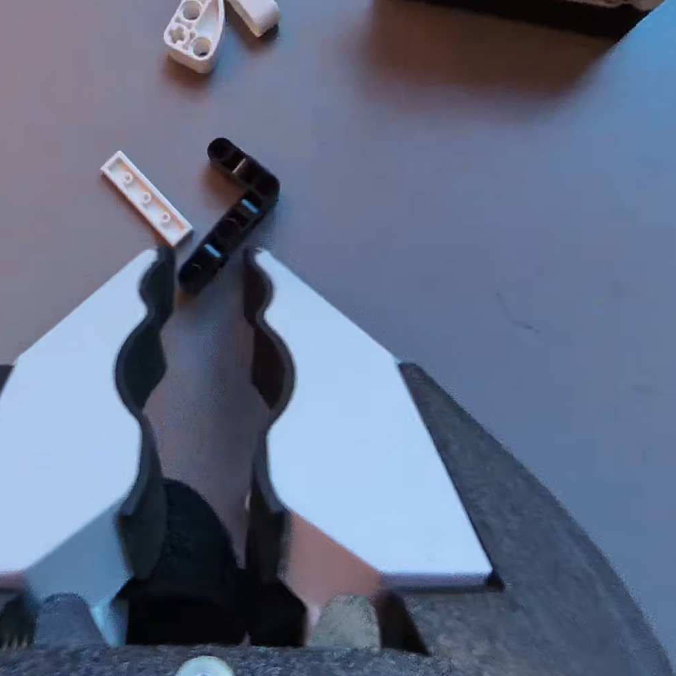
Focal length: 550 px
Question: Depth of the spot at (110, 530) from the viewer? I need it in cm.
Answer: About 6.5 cm

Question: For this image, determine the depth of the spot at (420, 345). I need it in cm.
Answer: About 15.8 cm

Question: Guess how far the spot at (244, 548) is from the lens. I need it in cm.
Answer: About 15.1 cm

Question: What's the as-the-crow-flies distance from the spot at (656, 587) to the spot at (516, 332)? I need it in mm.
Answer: About 72 mm

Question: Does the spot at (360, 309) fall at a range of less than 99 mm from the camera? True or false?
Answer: False

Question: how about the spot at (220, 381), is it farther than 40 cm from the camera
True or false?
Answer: False

